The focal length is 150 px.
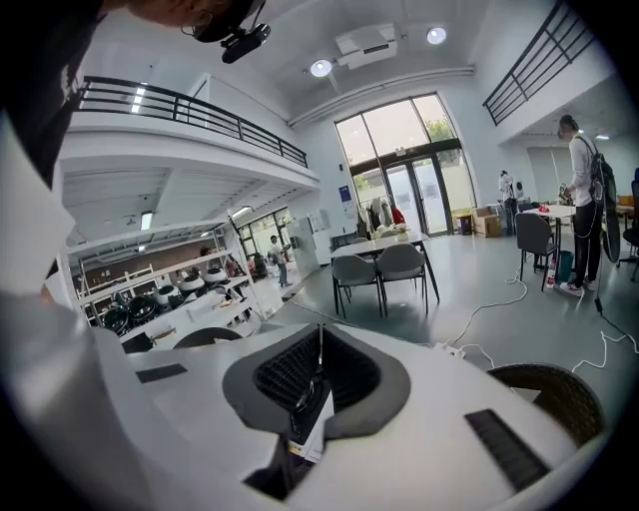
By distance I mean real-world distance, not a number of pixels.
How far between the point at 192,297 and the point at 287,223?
452.2cm

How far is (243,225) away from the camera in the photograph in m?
6.25

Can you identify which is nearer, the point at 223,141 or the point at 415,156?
the point at 223,141

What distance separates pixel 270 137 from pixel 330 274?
4.01 metres

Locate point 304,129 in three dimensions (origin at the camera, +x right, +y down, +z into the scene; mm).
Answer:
(-615, -4460, 4608)

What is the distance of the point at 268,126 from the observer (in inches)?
135.15

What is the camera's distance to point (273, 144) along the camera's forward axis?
3.40 metres

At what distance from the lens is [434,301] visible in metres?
1.47

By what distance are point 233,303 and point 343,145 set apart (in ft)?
17.53

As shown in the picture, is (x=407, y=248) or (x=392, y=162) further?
(x=392, y=162)

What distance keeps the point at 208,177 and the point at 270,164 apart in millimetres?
1264

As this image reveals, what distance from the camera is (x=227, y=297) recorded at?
7.623ft

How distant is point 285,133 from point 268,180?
2.62 meters

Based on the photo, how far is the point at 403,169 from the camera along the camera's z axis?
12.730 feet

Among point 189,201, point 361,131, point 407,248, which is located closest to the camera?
point 407,248

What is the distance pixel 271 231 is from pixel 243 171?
383.1cm

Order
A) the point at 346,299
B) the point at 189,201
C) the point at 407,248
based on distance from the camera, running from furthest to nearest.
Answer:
1. the point at 189,201
2. the point at 346,299
3. the point at 407,248

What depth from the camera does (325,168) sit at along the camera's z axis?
461.8 cm

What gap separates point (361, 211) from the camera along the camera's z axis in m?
4.35

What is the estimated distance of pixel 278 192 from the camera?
15.790ft

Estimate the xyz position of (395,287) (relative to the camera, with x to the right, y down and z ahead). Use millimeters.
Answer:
(1135, 555, 2116)

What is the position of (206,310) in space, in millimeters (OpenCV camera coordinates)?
(-2171, 1129, 2346)
